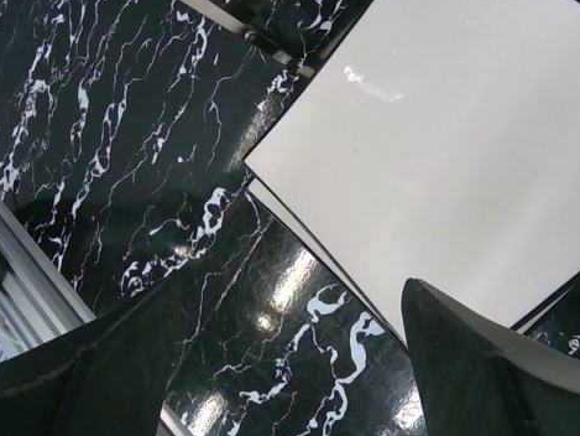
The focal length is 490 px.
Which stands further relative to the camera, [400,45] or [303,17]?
[303,17]

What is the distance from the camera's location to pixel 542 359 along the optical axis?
3.23 inches

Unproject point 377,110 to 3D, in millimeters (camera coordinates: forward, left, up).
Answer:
(318, -57, 70)

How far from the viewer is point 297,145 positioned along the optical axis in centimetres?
34.8

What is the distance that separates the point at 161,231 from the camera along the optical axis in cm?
46.1

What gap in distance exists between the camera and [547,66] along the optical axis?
0.874 feet

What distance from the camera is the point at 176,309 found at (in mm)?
148

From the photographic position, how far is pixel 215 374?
16.82 inches

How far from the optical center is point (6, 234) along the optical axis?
590 mm

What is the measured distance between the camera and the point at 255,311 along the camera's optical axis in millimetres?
407

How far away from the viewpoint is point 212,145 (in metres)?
0.432

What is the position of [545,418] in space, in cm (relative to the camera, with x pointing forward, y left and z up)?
(6.5, -3.5, -2.7)

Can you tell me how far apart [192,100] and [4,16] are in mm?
336

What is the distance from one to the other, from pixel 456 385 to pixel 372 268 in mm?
217

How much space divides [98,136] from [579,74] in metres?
0.435

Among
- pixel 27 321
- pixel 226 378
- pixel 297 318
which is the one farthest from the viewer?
pixel 27 321

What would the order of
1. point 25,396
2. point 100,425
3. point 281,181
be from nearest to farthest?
point 25,396
point 100,425
point 281,181

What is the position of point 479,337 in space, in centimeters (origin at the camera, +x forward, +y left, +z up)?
(9.4, -3.7, -2.3)

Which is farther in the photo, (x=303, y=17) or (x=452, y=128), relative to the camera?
(x=303, y=17)

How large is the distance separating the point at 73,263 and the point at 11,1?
334mm

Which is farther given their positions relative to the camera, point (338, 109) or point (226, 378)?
point (226, 378)

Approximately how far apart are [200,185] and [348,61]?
0.178 m

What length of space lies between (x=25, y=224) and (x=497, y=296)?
525mm
